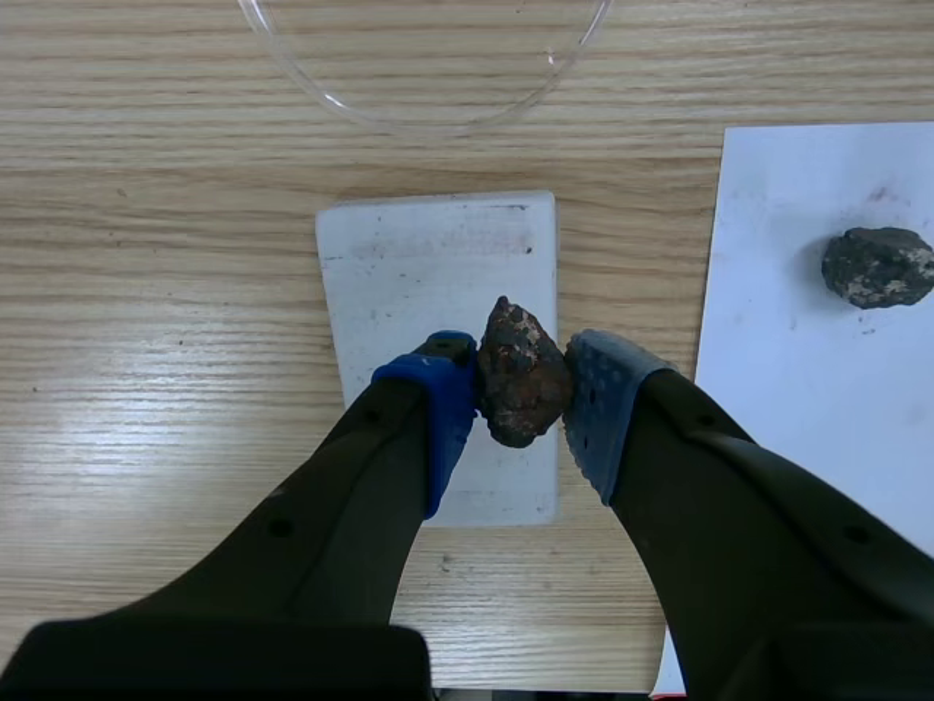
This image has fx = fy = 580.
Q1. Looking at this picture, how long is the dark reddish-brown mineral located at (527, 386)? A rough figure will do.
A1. Approx. 31 mm.

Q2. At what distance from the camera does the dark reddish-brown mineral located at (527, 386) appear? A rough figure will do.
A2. Approx. 126 mm.

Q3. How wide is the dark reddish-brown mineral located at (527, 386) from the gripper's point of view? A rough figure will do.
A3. Approx. 20 mm.

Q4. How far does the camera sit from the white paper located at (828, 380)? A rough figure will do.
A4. Approx. 165 mm.

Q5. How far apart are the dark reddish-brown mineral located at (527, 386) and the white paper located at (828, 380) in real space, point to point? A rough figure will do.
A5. Approx. 99 mm.

